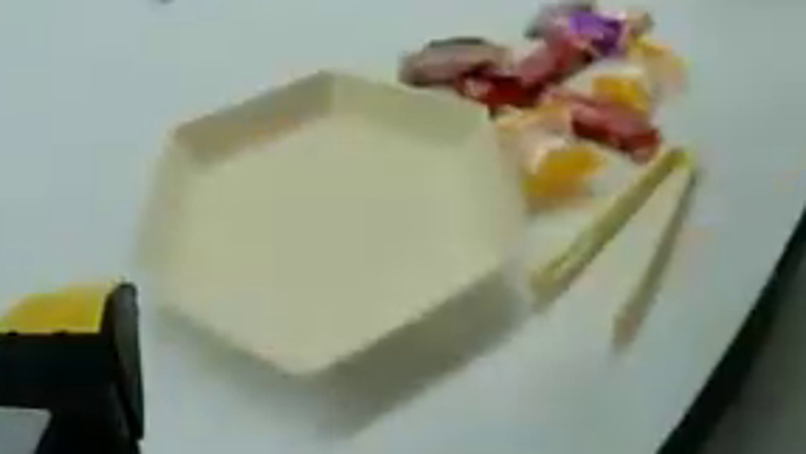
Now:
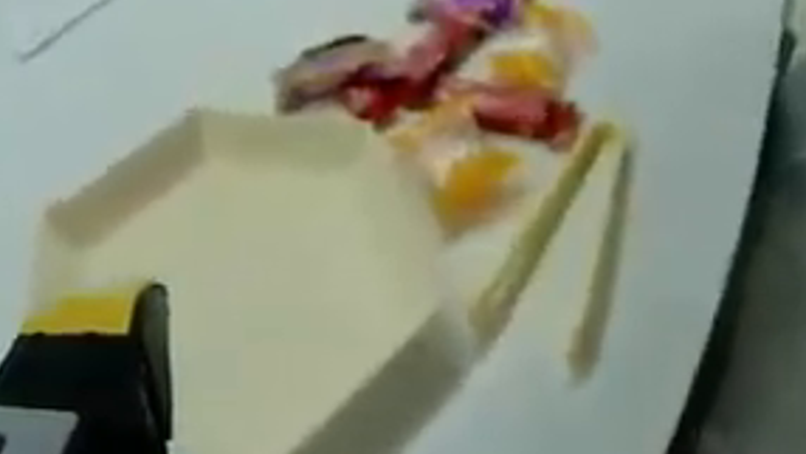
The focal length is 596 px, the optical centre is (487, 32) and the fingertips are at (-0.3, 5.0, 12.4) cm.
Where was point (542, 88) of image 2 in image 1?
[634, 110]
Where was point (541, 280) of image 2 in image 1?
[599, 265]
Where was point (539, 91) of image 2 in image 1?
[631, 111]
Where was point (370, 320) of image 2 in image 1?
[448, 265]
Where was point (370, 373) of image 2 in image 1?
[438, 301]
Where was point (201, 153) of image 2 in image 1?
[327, 106]
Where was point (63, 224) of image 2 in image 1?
[191, 143]
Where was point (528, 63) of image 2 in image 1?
[626, 87]
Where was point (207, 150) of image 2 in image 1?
[333, 105]
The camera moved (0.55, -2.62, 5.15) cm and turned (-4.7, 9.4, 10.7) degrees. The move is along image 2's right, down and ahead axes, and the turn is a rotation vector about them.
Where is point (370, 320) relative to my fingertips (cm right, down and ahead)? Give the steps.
Match in image 1: (448, 265)
Lens distortion: too large to triangulate
Depth by eye ≈ 23.9 cm
Right of the camera ≈ -5.2 cm
Down from the camera ≈ 12.8 cm
Offset = (right, down, depth) − fingertips = (-5.2, 12.8, 23.9) − (-0.3, 5.0, 12.4) = (-4.9, 7.8, 11.5) cm
Between the fingers? no
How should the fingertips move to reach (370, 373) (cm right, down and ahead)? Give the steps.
Match in image 1: (438, 301)
Lens distortion: too large to triangulate
Depth by eye ≈ 19.2 cm
Right of the camera ≈ -4.3 cm
Down from the camera ≈ 12.6 cm
Offset = (right, down, depth) − fingertips = (-4.3, 12.6, 19.2) − (-0.3, 5.0, 12.4) = (-4.0, 7.6, 6.8) cm
Between the fingers? no
